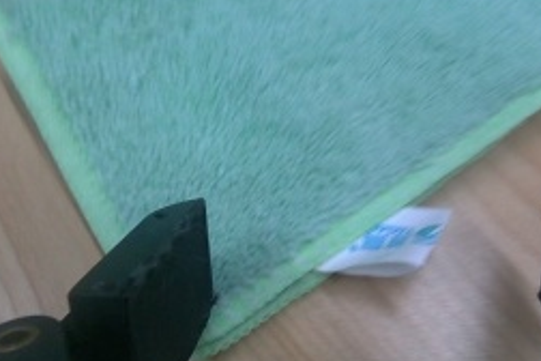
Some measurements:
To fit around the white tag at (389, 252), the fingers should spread 0.013 meters.
